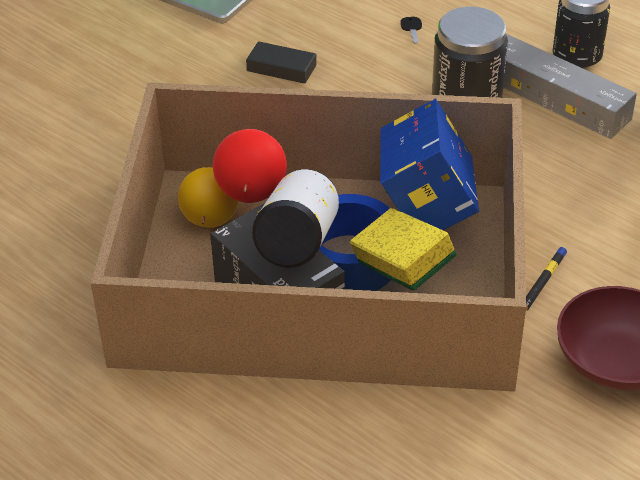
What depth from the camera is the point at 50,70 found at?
1717 millimetres

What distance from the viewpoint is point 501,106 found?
1.471m

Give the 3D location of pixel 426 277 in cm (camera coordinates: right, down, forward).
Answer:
(10.2, 3.6, 133.4)

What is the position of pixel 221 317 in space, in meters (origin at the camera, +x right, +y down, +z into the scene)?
(-0.092, 0.073, 1.307)

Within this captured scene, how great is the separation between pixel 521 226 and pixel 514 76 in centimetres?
36.9

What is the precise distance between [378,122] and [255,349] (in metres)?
0.311

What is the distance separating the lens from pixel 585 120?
1618mm

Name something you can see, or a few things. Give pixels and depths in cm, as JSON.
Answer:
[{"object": "key", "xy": [411, 26], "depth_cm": 176.6}, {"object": "box", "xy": [428, 167], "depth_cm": 136.7}]

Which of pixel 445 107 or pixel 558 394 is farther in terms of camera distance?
pixel 445 107

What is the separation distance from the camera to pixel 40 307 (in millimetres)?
1433

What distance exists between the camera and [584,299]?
1389 mm

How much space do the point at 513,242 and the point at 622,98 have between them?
350 mm

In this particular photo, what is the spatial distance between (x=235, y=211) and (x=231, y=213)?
0.052 feet

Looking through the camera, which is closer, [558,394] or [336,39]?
[558,394]

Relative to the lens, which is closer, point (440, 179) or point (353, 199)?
point (440, 179)

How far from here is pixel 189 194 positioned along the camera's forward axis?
1469 millimetres

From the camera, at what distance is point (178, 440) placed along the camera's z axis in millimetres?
1309

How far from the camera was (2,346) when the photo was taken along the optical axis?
1.396 m
